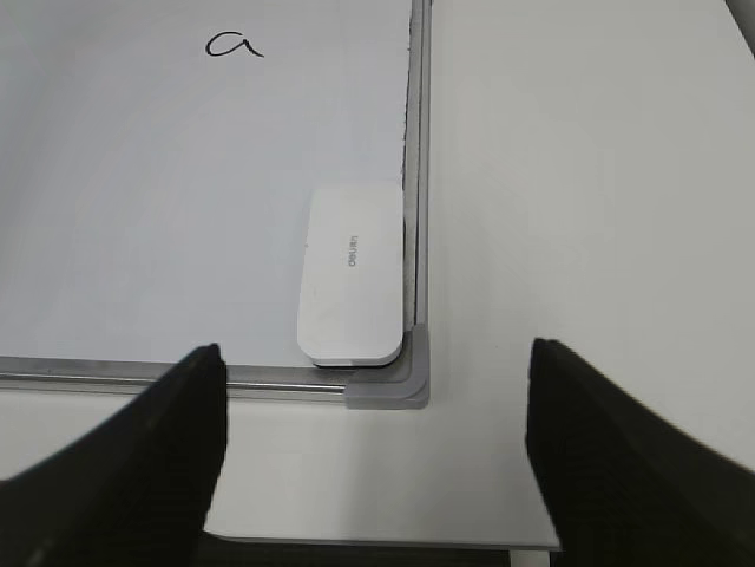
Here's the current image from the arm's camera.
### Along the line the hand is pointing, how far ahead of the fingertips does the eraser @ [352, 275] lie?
21.5 cm

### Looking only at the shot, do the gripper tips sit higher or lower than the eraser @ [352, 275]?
lower

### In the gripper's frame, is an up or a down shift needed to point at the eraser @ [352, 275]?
down

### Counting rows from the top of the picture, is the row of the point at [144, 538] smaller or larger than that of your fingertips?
larger

